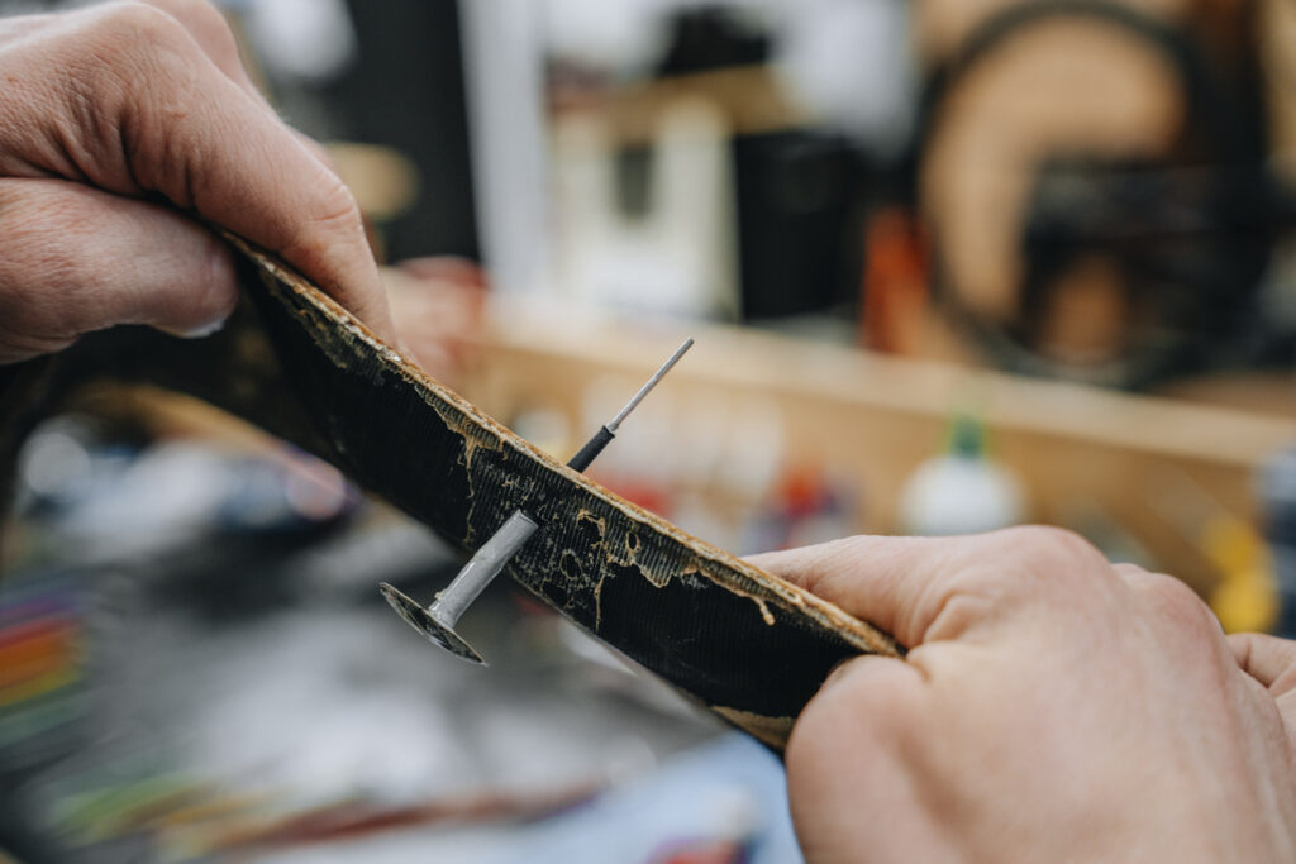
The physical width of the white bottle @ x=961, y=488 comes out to 6 cm.
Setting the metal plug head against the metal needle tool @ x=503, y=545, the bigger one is the metal needle tool.
